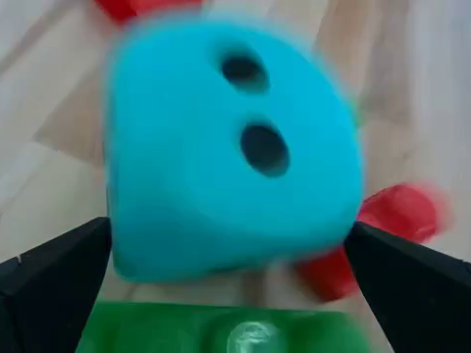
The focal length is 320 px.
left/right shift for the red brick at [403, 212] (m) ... right: 0.075
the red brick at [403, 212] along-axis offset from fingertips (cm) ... 2.4
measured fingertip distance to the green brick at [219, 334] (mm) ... 34
